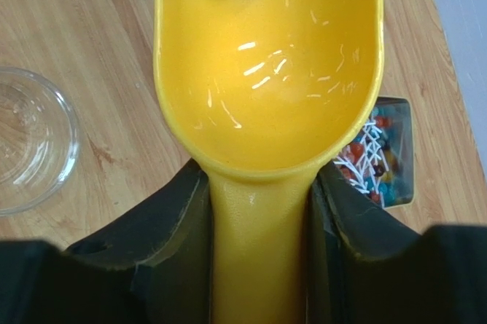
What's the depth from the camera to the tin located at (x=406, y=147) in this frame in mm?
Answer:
528
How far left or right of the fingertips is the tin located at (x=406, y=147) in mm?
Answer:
right by 167
